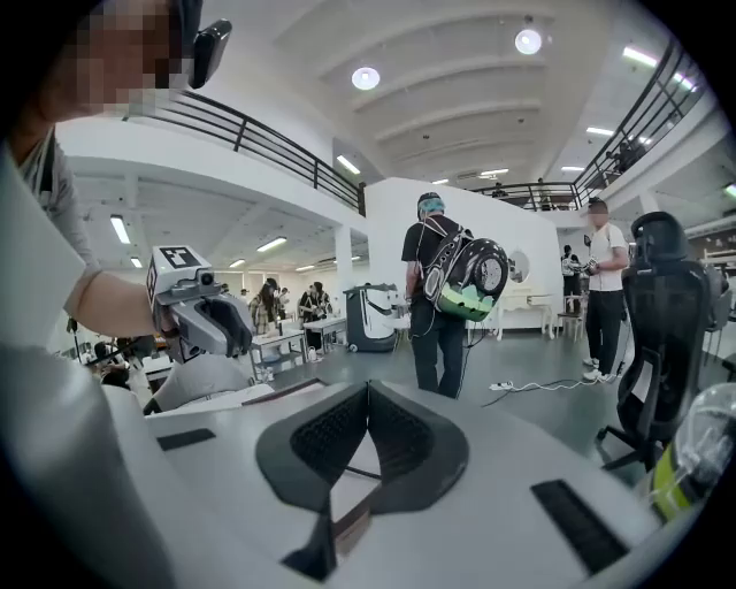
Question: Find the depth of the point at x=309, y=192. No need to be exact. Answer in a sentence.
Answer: It's roughly 2.5 metres from the lens.

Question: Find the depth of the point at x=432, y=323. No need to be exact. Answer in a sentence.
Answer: It's roughly 1.0 metres from the lens.

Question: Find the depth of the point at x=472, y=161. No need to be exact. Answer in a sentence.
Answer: It's roughly 5.4 metres from the lens.

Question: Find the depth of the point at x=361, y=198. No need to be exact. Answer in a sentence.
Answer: It's roughly 4.1 metres from the lens.

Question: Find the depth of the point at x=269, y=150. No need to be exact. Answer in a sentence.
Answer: It's roughly 2.0 metres from the lens.

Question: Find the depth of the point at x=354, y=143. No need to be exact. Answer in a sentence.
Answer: It's roughly 3.9 metres from the lens.

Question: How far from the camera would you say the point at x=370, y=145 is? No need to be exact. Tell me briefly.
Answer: 4.6 metres, roughly.

